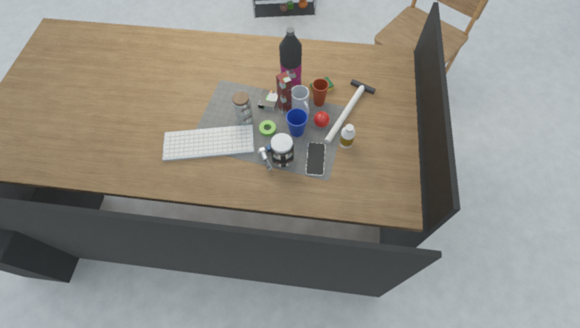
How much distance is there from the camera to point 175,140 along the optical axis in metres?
1.41

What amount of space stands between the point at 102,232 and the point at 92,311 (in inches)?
30.96

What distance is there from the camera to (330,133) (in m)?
1.40

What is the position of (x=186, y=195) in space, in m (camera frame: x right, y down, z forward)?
(-0.387, 0.119, 1.309)

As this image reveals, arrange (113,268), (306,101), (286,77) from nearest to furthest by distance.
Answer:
(286,77) → (306,101) → (113,268)

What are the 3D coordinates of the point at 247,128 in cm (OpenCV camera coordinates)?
(-17.4, -14.6, 142.6)

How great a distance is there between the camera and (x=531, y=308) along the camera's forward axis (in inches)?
72.11

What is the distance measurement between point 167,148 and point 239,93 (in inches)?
14.22

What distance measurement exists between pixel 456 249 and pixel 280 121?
1291 millimetres

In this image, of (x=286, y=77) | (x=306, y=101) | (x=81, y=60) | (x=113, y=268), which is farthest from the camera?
(x=113, y=268)

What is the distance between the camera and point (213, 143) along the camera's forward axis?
1398mm

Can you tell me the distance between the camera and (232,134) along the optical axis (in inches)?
55.78

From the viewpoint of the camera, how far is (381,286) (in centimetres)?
159.3

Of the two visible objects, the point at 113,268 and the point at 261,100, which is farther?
the point at 113,268

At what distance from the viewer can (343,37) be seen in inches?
109.70

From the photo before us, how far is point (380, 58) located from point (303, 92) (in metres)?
0.45

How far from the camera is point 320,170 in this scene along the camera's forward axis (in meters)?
1.34

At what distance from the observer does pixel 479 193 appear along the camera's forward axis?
2140mm

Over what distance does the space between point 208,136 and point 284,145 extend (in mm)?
348

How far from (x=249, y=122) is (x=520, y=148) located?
6.141ft

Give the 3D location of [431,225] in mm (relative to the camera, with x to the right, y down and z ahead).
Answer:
(480, 209, 1186)

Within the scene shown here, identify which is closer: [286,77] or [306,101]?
[286,77]
